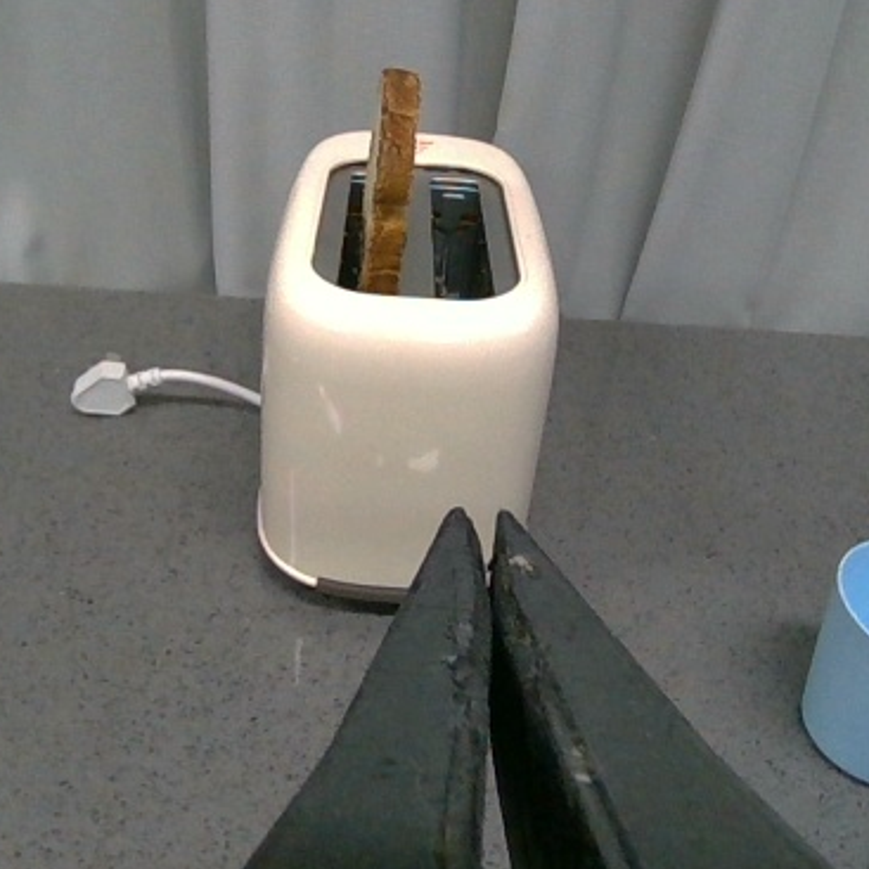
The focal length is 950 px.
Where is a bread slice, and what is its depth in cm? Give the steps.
Location: (389, 169)
Edge pixels: (377, 291), (401, 70)
Size in pixels = √((401 − 377)² + (291 − 70)²) = 222 px
Real size ≈ 9.3 cm
Depth = focal length × real size / size in pixels = 950 × 9.3 / 222 = 39.8 cm
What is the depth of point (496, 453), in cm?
40.6
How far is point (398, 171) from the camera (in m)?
0.37
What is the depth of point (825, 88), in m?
0.60
